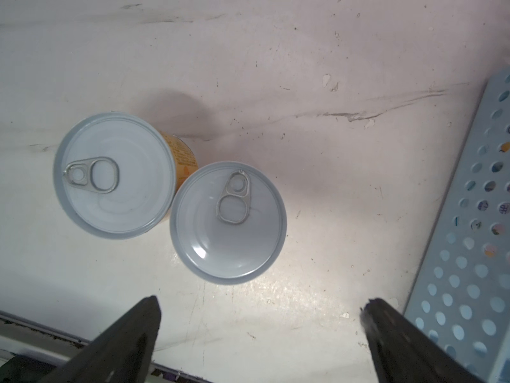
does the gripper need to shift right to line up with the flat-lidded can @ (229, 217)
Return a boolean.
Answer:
False
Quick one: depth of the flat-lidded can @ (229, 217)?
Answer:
Approx. 13.8 centimetres
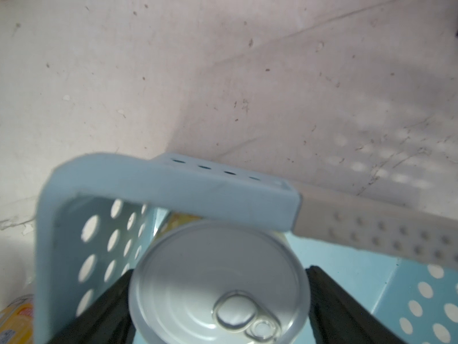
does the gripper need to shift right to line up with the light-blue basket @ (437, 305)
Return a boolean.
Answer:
True
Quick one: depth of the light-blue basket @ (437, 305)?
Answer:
Approx. 12.3 centimetres
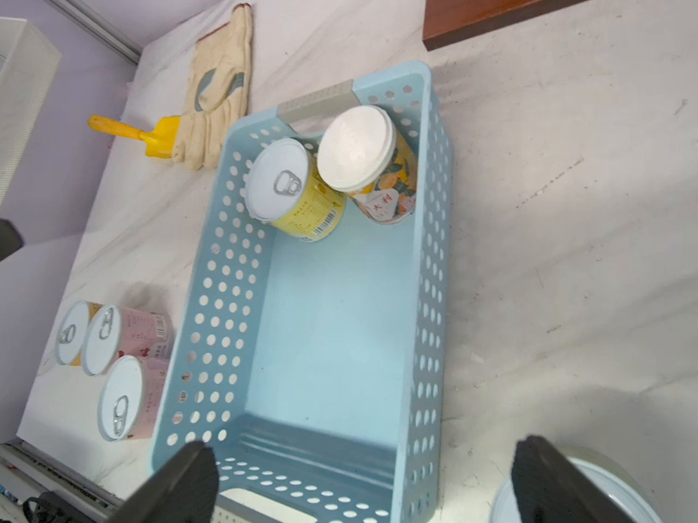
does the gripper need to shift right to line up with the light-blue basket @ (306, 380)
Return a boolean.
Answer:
False
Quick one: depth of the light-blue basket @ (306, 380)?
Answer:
Approx. 32.7 centimetres
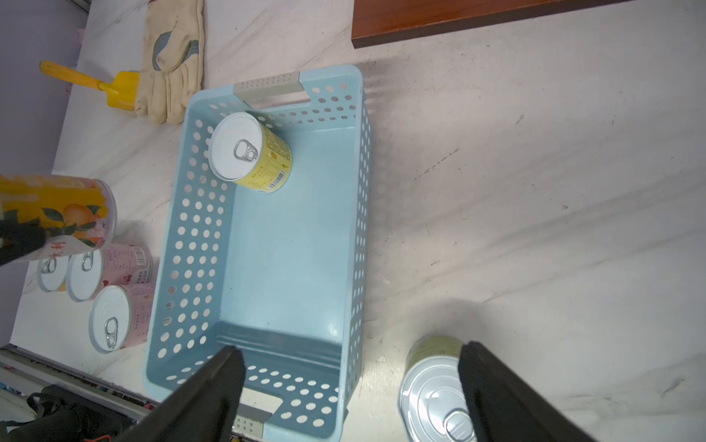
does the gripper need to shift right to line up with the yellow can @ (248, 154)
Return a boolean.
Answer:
False
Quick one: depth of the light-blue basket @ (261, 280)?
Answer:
Approx. 31.2 centimetres
